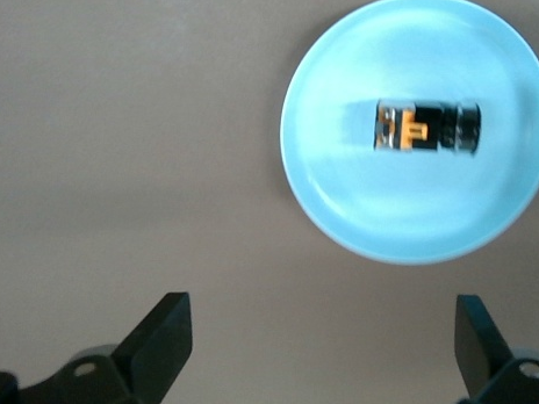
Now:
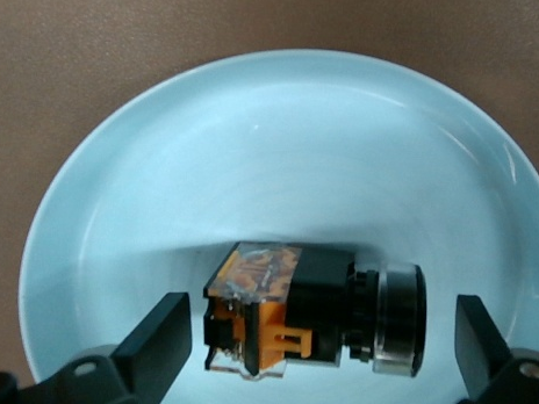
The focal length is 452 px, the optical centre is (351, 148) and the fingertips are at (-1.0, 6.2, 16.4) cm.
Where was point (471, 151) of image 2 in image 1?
[503, 50]
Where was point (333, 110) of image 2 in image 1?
[432, 28]
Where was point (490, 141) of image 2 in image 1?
[513, 44]
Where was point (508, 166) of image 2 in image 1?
[523, 59]
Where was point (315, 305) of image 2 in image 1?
[428, 116]
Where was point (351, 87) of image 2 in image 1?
[441, 16]
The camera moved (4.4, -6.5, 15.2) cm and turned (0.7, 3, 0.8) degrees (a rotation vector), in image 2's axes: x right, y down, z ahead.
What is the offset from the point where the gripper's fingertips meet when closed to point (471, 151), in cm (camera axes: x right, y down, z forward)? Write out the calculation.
Match in image 1: (503, 50)
Lens distortion: small
With the camera's turn undone = (503, 50) rotated by (-0.7, -3, -0.8) degrees = (475, 55)
Disparity in y = 55 − 151 = -96 px
Pixels from centre = 55 − 148 = -93 px
Depth = (focal length × move down − pixels from centre × move ahead) ÷ disparity = (452 × (-6.5) − (-93) × 15.2) ÷ (-96) = (-2938 − (-1413.6)) ÷ (-96) = -1524.4 ÷ (-96) = 15.9 cm
Right of the camera = (x − centre x) × depth ÷ focal length = (471 − 351) × 15.9 ÷ 452 = 4.2 cm
Down from the camera = (y − centre y) × depth ÷ focal length = (151 − 148) × 15.9 ÷ 452 = 0.1 cm
From the fingertips = (right, down, depth) − fingertips = (4.2, 0.1, 15.9) − (-1.0, 6.2, 16.4) = (5.2, -6.1, -0.5) cm
Between the fingers? no
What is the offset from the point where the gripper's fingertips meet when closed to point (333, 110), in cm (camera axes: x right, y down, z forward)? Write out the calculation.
Match in image 1: (432, 28)
Lens distortion: small
With the camera's turn undone = (432, 28) rotated by (-0.7, -3, -0.8) degrees = (406, 34)
Disparity in y = 34 − 110 = -76 px
Pixels from centre = 34 − 148 = -114 px
Depth = (focal length × move down − pixels from centre × move ahead) ÷ disparity = (452 × (-6.5) − (-114) × 15.2) ÷ (-76) = (-2938 − (-1732.8)) ÷ (-76) = -1205.2 ÷ (-76) = 15.9 cm
Right of the camera = (x − centre x) × depth ÷ focal length = (333 − 351) × 15.9 ÷ 452 = -0.6 cm
Down from the camera = (y − centre y) × depth ÷ focal length = (110 − 148) × 15.9 ÷ 452 = -1.3 cm
From the fingertips = (right, down, depth) − fingertips = (-0.6, -1.3, 15.9) − (-1.0, 6.2, 16.4) = (0.4, -7.5, -0.5) cm
Between the fingers? no
